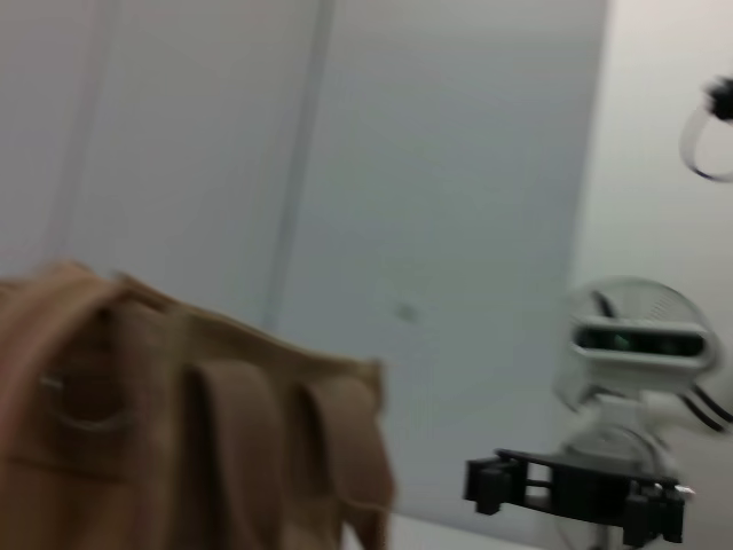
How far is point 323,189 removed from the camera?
41.25 inches

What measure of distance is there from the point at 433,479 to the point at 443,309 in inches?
8.95

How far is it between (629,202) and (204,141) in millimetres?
1440

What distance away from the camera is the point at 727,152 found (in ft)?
6.632

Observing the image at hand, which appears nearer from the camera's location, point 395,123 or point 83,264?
point 83,264

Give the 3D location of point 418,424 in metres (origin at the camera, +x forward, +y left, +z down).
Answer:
(0.953, -0.081, 0.200)

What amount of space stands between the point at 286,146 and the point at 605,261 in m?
1.214

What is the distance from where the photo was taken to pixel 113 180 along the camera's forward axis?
2.280ft

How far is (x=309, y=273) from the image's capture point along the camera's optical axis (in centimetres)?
104.3

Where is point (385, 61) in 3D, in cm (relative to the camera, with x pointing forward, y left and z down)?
(102.4, -3.9, -31.7)

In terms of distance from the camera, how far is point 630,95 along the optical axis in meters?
1.877

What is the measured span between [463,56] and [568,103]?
16.1cm

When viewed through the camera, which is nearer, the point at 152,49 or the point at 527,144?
the point at 152,49

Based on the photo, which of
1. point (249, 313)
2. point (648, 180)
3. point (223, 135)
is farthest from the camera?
point (648, 180)

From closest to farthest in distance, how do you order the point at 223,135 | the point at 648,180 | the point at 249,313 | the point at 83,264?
the point at 83,264, the point at 223,135, the point at 249,313, the point at 648,180

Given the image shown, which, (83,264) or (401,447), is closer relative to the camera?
(83,264)

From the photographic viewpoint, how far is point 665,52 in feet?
5.988

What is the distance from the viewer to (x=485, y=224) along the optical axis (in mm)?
947

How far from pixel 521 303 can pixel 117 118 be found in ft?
1.777

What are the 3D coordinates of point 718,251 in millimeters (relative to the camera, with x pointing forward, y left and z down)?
(1910, -974, -72)

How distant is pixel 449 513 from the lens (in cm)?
91.9

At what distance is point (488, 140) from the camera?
37.52 inches

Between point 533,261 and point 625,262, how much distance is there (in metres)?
1.124
